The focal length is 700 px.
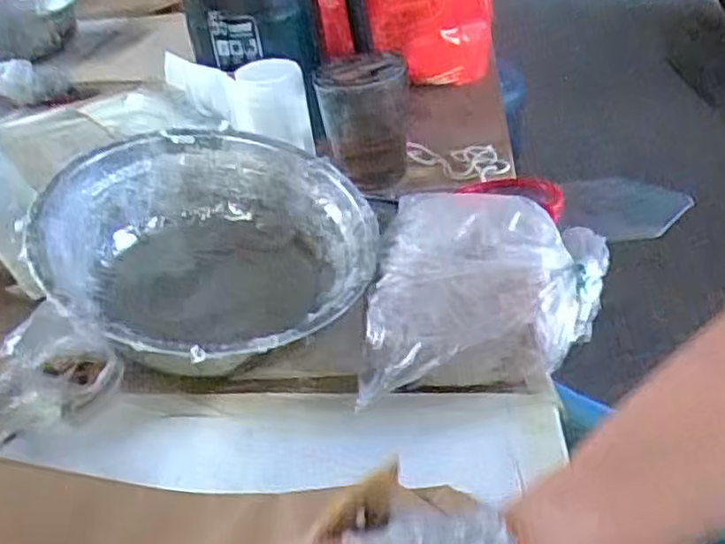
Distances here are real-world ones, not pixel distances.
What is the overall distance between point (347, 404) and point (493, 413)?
0.310 feet

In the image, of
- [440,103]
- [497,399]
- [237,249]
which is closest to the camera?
[497,399]

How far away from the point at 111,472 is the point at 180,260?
0.179 meters

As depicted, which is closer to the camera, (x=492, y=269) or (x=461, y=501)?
(x=461, y=501)

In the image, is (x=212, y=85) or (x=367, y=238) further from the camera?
(x=212, y=85)

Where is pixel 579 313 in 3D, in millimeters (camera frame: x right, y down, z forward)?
(144, 27, 466)

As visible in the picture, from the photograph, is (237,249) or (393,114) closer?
(237,249)

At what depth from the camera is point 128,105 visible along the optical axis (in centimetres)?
69.0

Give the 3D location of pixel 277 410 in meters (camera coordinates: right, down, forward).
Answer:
(-0.057, 0.092, 0.466)

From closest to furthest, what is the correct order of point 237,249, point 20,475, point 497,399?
point 20,475 < point 497,399 < point 237,249

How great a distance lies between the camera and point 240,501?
39.7 centimetres

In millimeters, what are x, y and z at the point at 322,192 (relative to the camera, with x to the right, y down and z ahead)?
(-32, -63, 557)

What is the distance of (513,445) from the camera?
42.2 centimetres

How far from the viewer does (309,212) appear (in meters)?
0.566

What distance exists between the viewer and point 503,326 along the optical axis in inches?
17.00

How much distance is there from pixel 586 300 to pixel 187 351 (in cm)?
26.0

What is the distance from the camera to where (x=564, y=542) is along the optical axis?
0.280 m

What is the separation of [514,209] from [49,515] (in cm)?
34.4

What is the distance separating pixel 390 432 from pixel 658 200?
13.40 inches

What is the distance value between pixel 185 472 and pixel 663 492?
11.15 inches

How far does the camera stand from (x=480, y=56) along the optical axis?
879mm

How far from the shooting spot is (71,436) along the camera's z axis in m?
0.462

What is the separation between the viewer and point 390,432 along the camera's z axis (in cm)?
43.5
